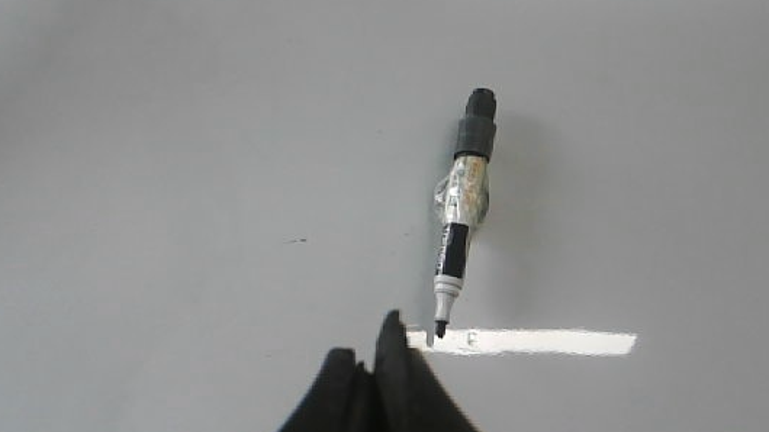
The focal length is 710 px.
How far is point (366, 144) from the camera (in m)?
0.400
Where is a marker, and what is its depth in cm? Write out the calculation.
Pixel: (460, 208)
Edge pixels: (435, 211), (484, 215)
Size in pixels = √((484 − 435)² + (215 − 211)²) = 49 px
Real size ≈ 2.6 cm
Depth = focal length × real size / size in pixels = 710 × 2.6 / 49 = 37.7 cm
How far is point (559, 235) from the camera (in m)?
0.392
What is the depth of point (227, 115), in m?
0.400
